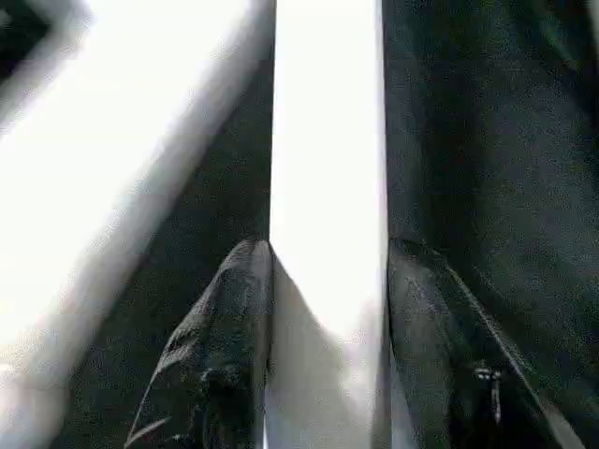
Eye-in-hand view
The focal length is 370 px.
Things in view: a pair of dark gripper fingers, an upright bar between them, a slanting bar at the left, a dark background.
is the camera less than 20 cm away from the point at 345,158
Yes or no?
Answer: Yes.
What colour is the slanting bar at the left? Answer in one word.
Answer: White
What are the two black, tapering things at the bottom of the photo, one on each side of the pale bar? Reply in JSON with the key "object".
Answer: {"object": "gripper fingers"}
Checking: how far is the point at 325,138 from my camera right now in centimeters?
Answer: 10.1 cm.
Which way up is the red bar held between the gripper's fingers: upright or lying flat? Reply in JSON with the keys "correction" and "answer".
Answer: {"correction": "The bar between the fingers is white, not red.", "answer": "upright"}
Depth to the white leg at 328,140, please. Give it in centimeters.
Answer: 10.1 cm.
